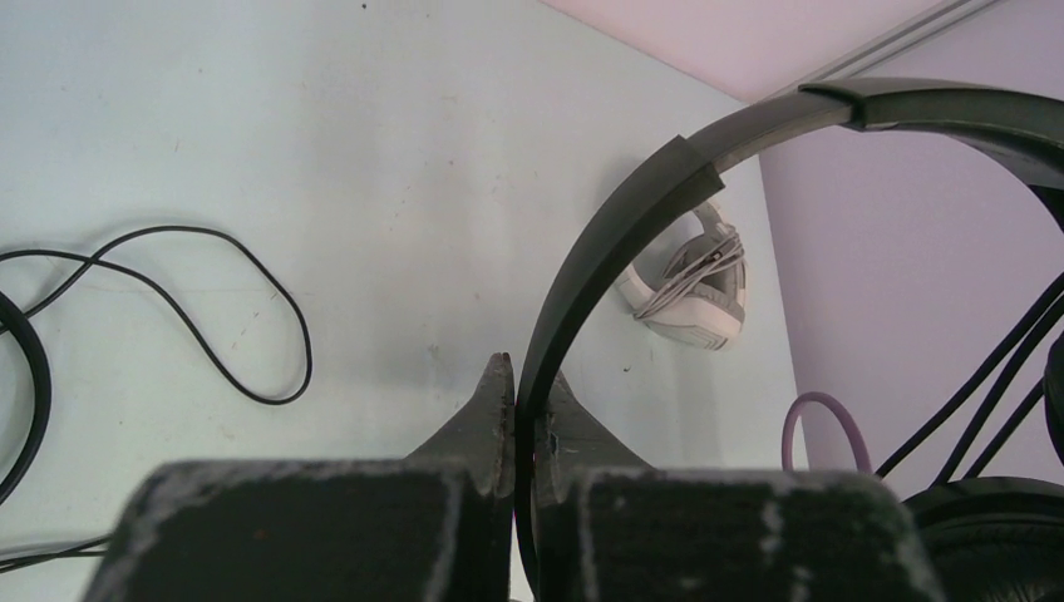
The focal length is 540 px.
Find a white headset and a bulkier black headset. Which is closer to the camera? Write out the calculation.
White headset: at (693, 310), depth ≈ 58.3 cm
Bulkier black headset: at (988, 517), depth ≈ 13.0 cm
Comparison: 13.0 < 58.3
Closer to the camera: bulkier black headset
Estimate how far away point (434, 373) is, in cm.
47.5
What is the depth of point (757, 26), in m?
0.737
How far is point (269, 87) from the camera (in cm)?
43.9
